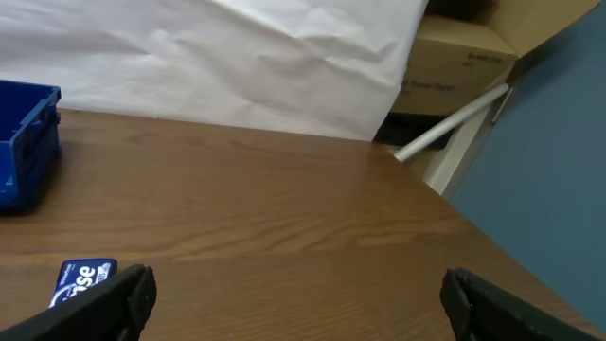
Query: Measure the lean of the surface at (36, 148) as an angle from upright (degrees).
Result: 1 degree
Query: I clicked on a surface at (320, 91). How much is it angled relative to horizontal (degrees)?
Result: 88 degrees
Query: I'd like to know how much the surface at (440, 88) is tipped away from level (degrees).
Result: 76 degrees
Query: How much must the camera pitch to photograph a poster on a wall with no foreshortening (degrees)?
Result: 27 degrees
